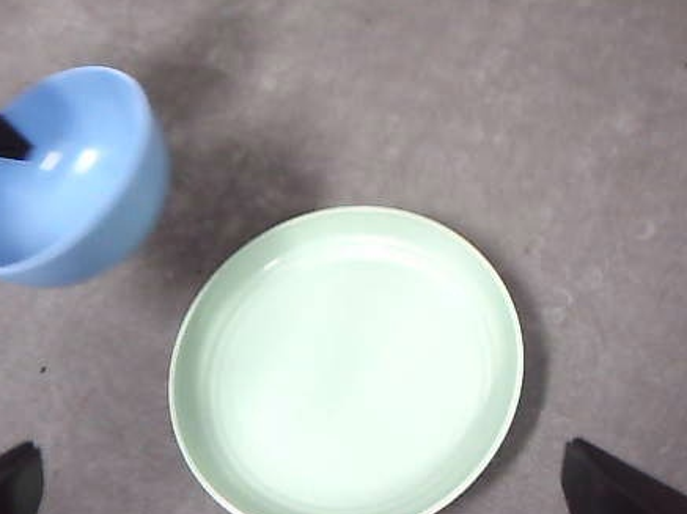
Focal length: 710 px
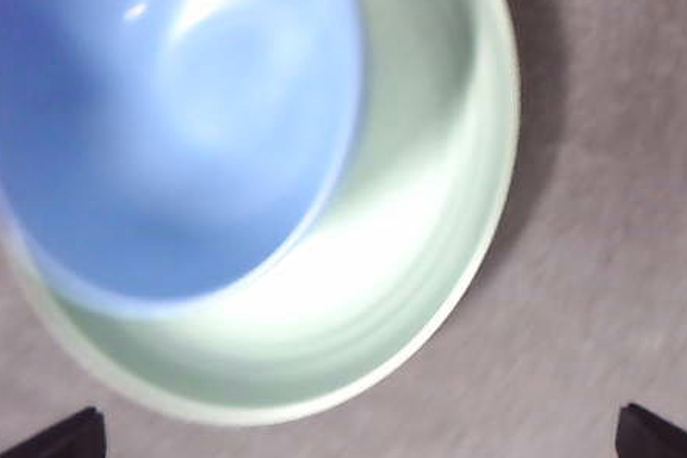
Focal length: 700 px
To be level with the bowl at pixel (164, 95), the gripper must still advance 171 mm.
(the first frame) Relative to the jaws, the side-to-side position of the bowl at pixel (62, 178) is 147 mm left.
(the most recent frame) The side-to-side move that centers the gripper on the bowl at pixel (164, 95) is 76 mm left.
